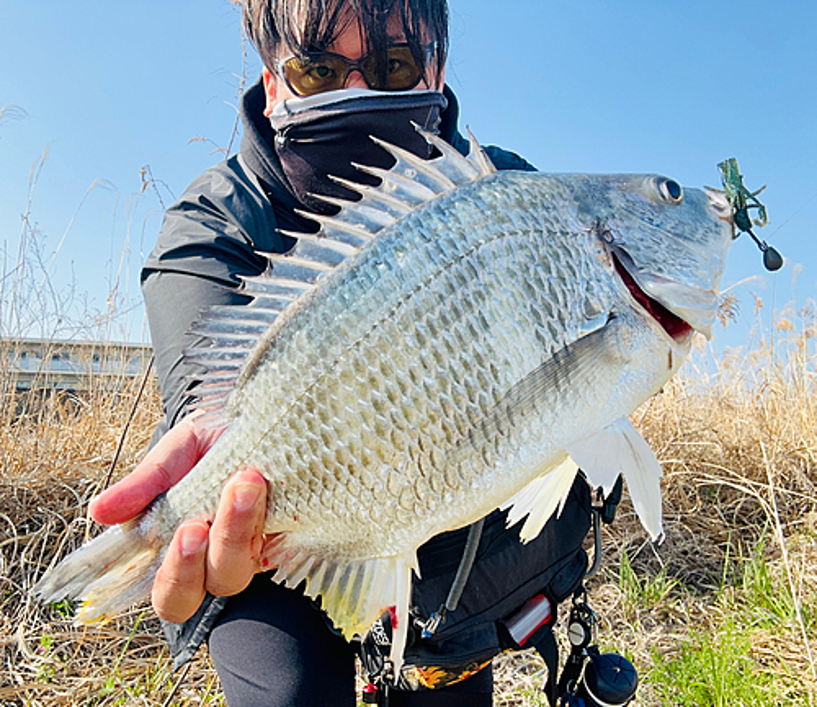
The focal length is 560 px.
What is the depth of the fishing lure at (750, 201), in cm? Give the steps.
Edges: (725, 159), (777, 271)
Real size ≈ 7.5 cm
Size in pixels = √((777 − 725)² + (271 − 159)²) = 123 px
Depth = focal length × real size ÷ size in pixels = 560 × 7.5 ÷ 123 = 34.1 cm
